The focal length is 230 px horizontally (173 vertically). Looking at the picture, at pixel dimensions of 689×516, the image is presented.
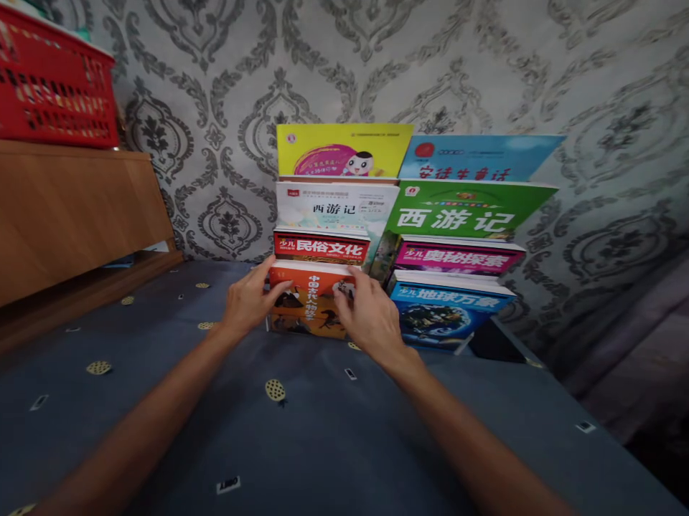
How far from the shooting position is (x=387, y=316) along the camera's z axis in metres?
0.301

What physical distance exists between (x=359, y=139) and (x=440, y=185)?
135 mm

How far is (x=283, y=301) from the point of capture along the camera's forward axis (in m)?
0.395

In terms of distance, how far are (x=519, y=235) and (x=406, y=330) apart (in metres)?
0.539

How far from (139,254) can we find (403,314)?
0.779 m

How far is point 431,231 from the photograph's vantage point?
0.382m

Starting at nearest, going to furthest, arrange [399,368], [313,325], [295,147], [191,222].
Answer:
1. [399,368]
2. [295,147]
3. [313,325]
4. [191,222]

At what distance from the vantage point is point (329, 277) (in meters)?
0.354

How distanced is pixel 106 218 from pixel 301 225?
501 mm

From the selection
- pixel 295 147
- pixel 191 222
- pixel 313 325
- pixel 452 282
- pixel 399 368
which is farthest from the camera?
pixel 191 222

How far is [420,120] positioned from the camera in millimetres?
544

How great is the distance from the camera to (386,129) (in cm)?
31.0

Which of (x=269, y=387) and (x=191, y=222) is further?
(x=191, y=222)

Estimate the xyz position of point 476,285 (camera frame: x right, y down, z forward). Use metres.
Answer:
(0.179, 0.051, 0.371)

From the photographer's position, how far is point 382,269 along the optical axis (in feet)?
1.437

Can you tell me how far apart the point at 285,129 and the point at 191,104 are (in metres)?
0.419

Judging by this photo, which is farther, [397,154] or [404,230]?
[404,230]

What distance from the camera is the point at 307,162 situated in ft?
1.113

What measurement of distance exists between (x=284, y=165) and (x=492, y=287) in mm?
384

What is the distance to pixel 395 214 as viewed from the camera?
356 millimetres

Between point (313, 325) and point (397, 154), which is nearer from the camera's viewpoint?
point (397, 154)

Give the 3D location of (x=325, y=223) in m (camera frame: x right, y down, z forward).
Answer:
(-0.032, -0.073, 0.360)

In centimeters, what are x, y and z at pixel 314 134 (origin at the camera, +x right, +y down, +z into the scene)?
(-4.3, -22.9, 31.3)
